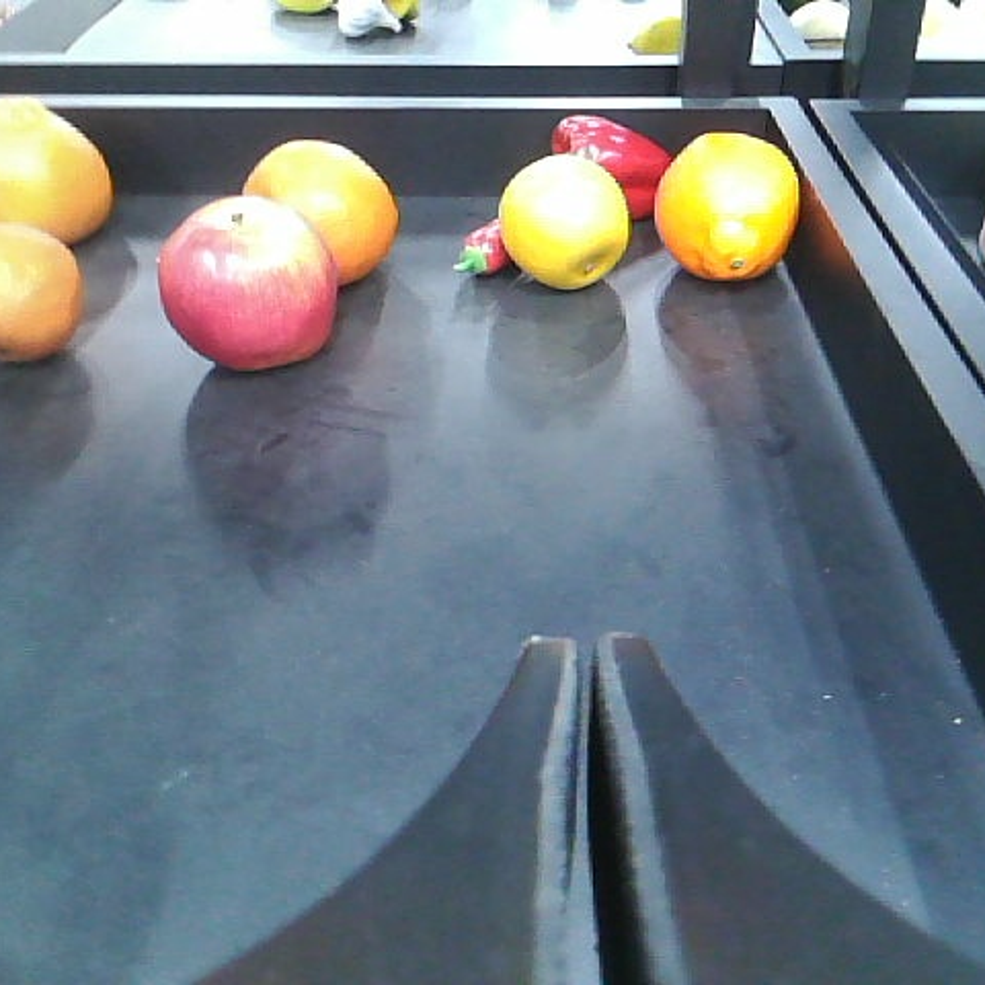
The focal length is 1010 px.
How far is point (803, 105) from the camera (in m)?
0.763
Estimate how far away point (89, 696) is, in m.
0.390
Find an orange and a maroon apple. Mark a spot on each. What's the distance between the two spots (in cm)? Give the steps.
Orange: pixel (321, 179), depth: about 62.4 cm
Maroon apple: pixel (247, 271), depth: about 52.7 cm
Offset across the image: about 7.5 cm
Depth offset = 62.4 - 52.7 = 9.7 cm
Total distance = sqrt(offset across the image^2 + depth offset^2) = sqrt(7.5^2 + 9.7^2) = 12.3 cm
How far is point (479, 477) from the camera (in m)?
0.501
